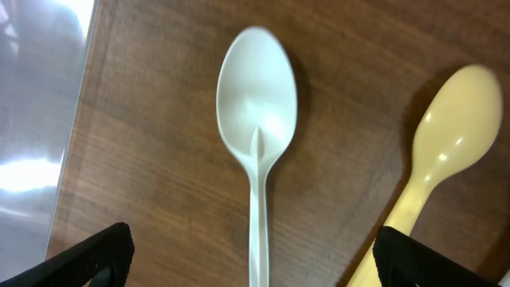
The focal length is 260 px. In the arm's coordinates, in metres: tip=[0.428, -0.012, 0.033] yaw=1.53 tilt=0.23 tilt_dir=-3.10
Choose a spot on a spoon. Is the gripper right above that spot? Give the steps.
Spoon: pixel (457, 128)
Going straight down, the gripper lands at: (254, 196)
Error right in the picture ≈ 0.090 m
Error up in the picture ≈ 0.037 m
Picture right, in the arm's axes = (cos(yaw), sin(yaw)) = (cos(1.53), sin(1.53)) = (0.041, 0.999)
Picture up, in the arm's axes = (-sin(yaw), cos(yaw)) = (-0.999, 0.041)
Move = error right · picture right + error up · picture up = 0.090 · (0.041, 0.999) + 0.037 · (-0.999, 0.041) = (-0.033, 0.091) m
Target = tip + move = (0.428, -0.012) + (-0.033, 0.091) = (0.395, 0.079) m
Length of the move = √((-0.033)² + 0.091²) = 0.097 m
Lined up (within 0.02 m)? 0.097 ≥ 0.02, so no
